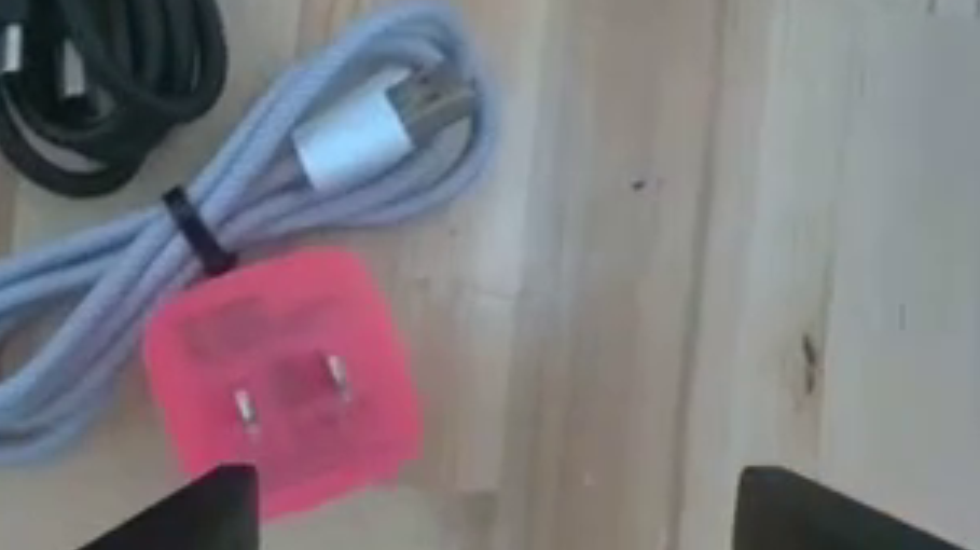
Input: What would you say the width of the pink charger plug is, in cm?
Output: approximately 3.4 centimeters
Input: Depth of the pink charger plug from the viewer, in cm?
Output: approximately 14.3 centimeters
